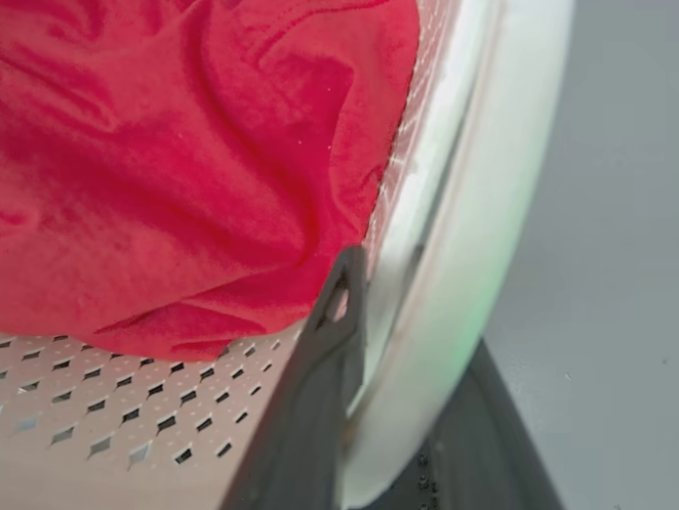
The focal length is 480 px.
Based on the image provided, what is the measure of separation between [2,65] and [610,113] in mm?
354

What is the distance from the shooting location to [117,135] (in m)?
0.177

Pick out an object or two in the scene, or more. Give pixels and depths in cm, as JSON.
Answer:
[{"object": "crumpled red garment", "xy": [120, 129], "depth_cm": 17.6}]

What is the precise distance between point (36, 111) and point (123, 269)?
6.7cm

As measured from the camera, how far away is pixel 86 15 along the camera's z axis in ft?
0.633

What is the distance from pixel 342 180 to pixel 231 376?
0.295 ft

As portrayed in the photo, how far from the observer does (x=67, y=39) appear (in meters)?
0.192

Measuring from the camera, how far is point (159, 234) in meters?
0.177

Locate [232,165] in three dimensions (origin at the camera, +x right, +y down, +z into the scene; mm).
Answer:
(-39, -33, 177)

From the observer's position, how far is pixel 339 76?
0.176 metres

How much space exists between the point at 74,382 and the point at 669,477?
331 millimetres

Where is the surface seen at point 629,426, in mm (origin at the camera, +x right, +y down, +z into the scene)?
(180, 107, 287)

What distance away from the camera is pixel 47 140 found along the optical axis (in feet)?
0.590

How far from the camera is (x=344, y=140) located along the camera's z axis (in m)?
0.177

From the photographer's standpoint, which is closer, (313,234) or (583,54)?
(313,234)

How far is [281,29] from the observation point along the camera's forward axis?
175 mm
